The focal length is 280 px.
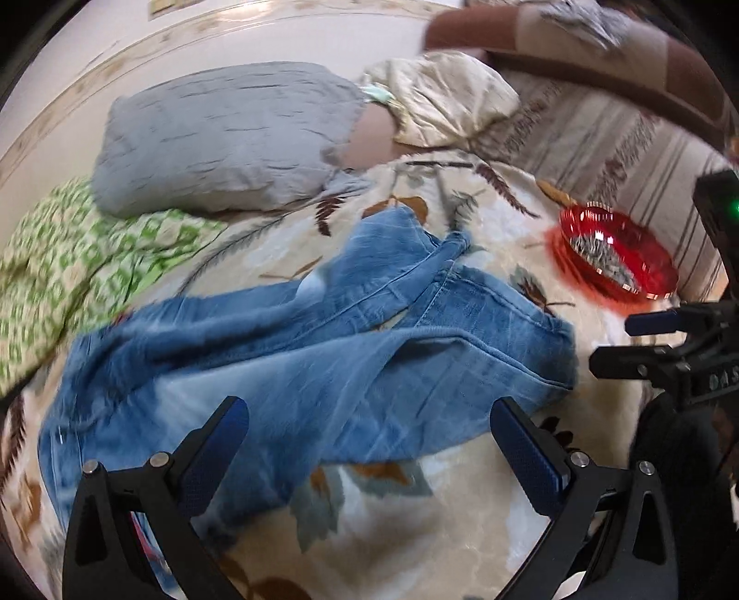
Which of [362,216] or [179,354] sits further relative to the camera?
[362,216]

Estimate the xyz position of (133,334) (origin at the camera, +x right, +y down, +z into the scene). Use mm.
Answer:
(-223, 15, 202)

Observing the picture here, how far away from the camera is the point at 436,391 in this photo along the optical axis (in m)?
0.16

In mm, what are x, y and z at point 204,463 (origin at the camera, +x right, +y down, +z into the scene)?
(-51, 45, 70)

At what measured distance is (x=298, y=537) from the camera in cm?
14.2

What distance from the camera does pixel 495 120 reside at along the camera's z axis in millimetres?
526

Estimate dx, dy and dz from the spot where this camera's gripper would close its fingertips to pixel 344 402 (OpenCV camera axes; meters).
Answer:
(-0.012, 0.008, 0.009)

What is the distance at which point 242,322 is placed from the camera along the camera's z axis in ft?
0.70

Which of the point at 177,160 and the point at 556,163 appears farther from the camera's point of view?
the point at 556,163

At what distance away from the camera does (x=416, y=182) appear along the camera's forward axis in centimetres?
49.7

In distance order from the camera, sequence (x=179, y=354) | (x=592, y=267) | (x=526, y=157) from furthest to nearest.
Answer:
(x=526, y=157) → (x=592, y=267) → (x=179, y=354)

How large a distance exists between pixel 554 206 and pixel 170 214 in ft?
2.14

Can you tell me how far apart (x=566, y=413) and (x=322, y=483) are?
0.643 feet

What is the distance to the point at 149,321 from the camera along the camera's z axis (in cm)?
23.0

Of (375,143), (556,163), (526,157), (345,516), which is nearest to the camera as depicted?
(345,516)

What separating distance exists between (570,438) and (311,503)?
0.20 metres

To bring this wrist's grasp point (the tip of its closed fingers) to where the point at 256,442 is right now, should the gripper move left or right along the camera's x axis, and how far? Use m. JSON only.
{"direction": "left", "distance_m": 0.069}

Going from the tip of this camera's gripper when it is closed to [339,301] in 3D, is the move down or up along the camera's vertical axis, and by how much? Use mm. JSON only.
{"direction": "up", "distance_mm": 49}

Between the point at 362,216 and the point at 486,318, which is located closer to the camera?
the point at 486,318

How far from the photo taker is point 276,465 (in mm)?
153

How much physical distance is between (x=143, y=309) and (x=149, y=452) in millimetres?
172

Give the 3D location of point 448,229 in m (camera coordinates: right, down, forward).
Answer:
(0.112, -0.125, 0.374)

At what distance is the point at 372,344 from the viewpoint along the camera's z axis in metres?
0.15

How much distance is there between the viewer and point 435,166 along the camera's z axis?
547mm

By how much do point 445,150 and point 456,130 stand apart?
0.219ft

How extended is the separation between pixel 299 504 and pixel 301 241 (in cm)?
32.8

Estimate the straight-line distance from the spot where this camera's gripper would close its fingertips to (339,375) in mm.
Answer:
21
